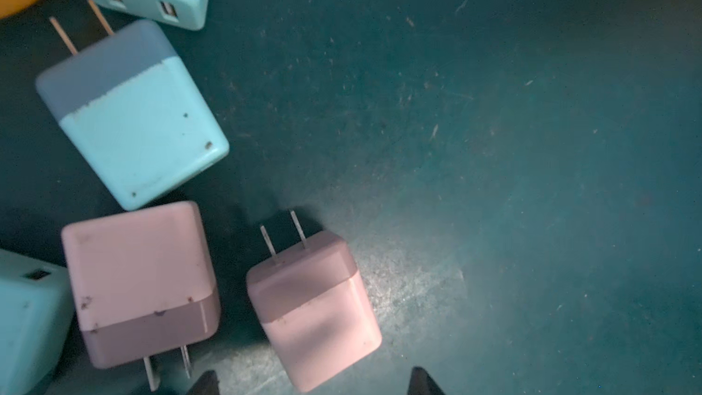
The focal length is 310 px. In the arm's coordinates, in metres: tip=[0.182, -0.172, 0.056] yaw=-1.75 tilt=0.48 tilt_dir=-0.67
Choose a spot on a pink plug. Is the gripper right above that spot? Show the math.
Pink plug: at (312, 308)
Going straight down, the gripper lands at: (302, 338)
Gap right in the picture ≈ 0.003 m
Gap up in the picture ≈ 0.010 m
Picture right, in the arm's axes = (cos(yaw), sin(yaw)) = (cos(-1.75), sin(-1.75)) = (-0.178, -0.984)
Picture up, in the arm's axes = (-sin(yaw), cos(yaw)) = (0.984, -0.178)
Move = gap right * picture right + gap up * picture up = 0.003 * (-0.178, -0.984) + 0.010 * (0.984, -0.178) = (0.009, -0.005) m
New position = tip + move = (0.182, -0.172) + (0.009, -0.005) = (0.191, -0.177) m
Length of the move = sqrt(0.009^2 + (-0.005)^2) = 0.010 m
Lined up (within 0.02 m)? 0.010 < 0.02, so yes
